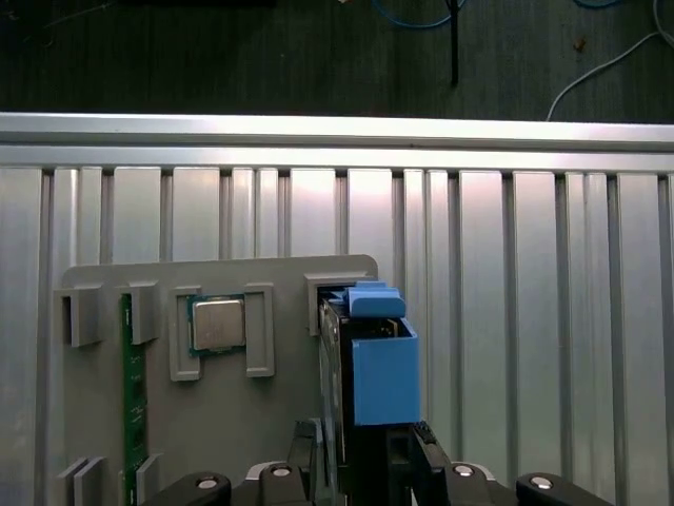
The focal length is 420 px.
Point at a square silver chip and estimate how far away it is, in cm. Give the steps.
Position in the image: (216, 316)
Edges: (216, 298), (219, 348)
Apparent size = sqrt((219 - 216)^2 + (348 - 298)^2) = 50 px
Actual size ≈ 3.1 cm
Distance from the camera = focal length * actual size / apparent size = 420 * 3.1 / 50 = 26.0 cm
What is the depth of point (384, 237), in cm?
28.6
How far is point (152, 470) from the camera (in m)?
0.25
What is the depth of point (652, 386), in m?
0.29
